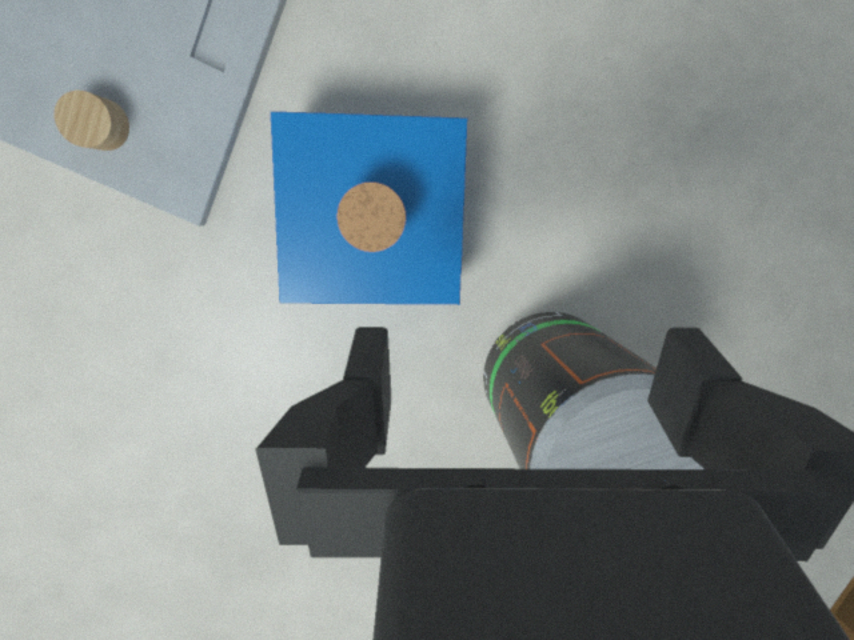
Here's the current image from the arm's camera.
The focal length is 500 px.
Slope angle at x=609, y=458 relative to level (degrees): 0
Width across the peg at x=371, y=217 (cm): 2.6
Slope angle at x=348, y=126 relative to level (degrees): 0
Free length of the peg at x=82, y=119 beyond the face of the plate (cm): 1.6
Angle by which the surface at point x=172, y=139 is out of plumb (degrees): 90
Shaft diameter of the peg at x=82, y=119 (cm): 2.4
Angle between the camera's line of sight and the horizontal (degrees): 76
